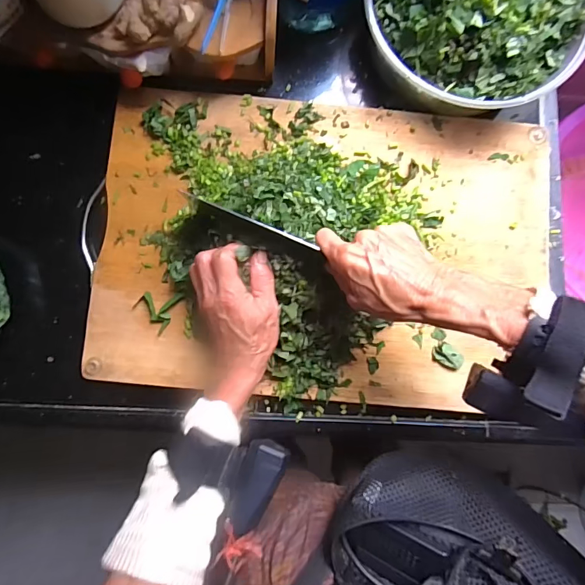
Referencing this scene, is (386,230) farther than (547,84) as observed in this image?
No

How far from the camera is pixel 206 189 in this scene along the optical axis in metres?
0.440

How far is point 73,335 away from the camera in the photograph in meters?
0.463

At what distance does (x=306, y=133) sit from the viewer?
0.457m

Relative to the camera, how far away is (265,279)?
38.5 cm

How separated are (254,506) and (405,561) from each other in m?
0.122

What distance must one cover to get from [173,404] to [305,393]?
0.473 feet

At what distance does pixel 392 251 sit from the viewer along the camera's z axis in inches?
12.79

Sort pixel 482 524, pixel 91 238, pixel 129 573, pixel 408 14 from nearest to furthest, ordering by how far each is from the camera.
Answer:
pixel 129 573 → pixel 482 524 → pixel 408 14 → pixel 91 238

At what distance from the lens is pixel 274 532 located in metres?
0.411

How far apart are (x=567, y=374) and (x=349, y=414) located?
24.6cm

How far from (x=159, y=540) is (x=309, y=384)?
19.2 centimetres

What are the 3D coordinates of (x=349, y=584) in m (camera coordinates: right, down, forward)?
(0.044, 0.229, 0.358)

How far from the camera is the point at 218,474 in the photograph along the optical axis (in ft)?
1.168

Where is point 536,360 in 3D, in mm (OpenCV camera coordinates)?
(152, 41, 272)

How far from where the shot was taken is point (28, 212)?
462 mm

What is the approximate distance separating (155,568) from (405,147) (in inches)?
17.72

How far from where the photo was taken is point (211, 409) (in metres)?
0.366

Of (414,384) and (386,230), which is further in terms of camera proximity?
(414,384)

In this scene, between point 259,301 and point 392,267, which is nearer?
point 392,267

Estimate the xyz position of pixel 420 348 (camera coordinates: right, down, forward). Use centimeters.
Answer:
(13.6, 5.8, 46.3)

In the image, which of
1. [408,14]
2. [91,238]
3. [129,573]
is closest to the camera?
[129,573]

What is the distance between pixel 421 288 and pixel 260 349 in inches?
5.98
